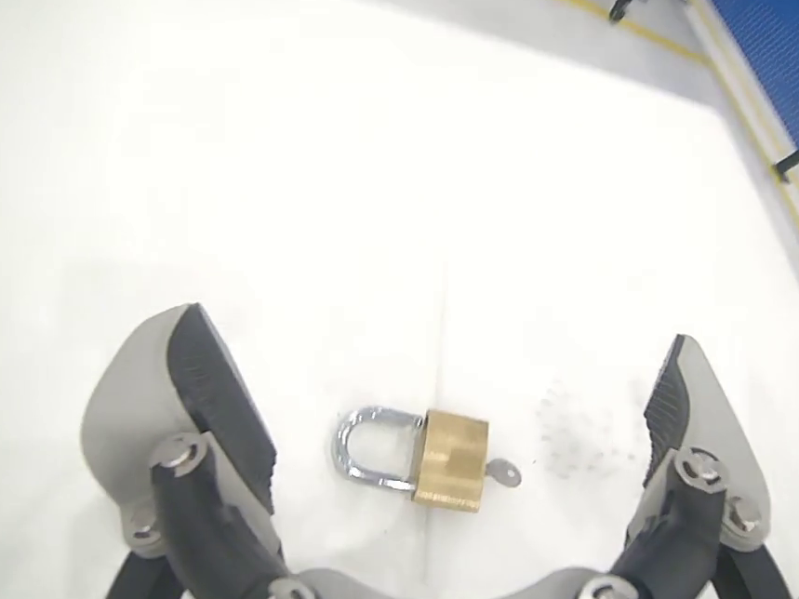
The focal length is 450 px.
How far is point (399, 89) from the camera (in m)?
0.30
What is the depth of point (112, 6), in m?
0.22
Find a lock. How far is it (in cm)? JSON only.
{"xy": [446, 475], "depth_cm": 20.8}
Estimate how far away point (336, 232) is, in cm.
24.3
